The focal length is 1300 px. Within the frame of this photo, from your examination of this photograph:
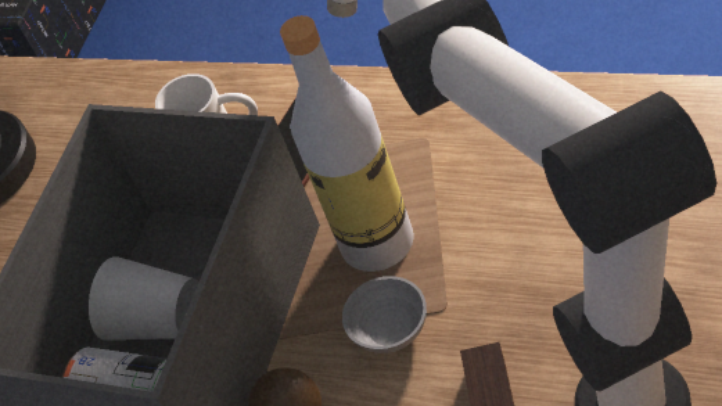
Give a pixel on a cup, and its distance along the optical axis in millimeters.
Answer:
(137, 301), 1228 millimeters

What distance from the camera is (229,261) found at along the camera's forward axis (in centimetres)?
113.9

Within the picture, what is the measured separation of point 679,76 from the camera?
4.411 feet

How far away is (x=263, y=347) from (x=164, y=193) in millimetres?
226

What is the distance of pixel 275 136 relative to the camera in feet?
3.963

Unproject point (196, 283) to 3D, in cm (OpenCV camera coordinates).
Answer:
(-16.0, 7.8, 125.5)

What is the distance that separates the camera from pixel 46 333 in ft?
4.024

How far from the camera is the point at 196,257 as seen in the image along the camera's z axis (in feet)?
4.394

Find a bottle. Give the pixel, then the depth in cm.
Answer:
[345,157], 114.6 cm

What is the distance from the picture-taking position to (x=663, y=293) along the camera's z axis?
97.5 centimetres

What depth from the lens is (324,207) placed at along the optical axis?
1.221m

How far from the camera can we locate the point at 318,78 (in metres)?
1.099

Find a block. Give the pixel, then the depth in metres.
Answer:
(488, 388), 1.132 metres

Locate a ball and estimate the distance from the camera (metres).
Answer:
(284, 405), 1.138 metres

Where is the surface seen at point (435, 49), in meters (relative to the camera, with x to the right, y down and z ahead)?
(0.056, -0.115, 0.967)
